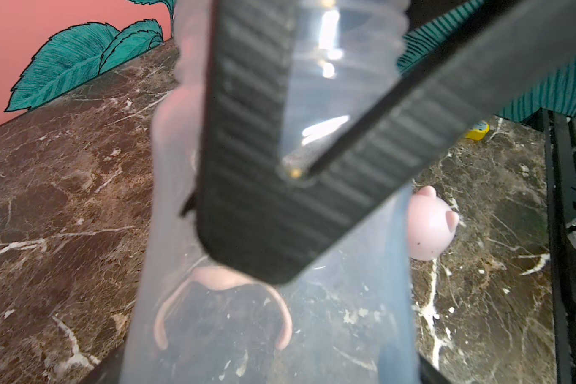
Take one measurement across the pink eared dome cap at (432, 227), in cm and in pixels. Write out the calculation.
True size ≈ 7.4 cm
Edge pixels: (432, 259), (434, 188)
Size in pixels = √((434 − 432)² + (259 − 188)²) = 71 px
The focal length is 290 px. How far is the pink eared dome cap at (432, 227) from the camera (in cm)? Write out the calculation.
Distance from the camera = focal length × true size ÷ size in pixels = 290 × 7.4 ÷ 71 = 30.2 cm
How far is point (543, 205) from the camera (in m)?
0.387
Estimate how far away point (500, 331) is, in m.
0.281
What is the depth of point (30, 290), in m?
0.276
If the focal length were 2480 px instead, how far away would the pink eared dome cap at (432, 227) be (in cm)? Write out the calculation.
Distance from the camera = focal length × true size ÷ size in pixels = 2480 × 7.4 ÷ 71 = 258.5 cm
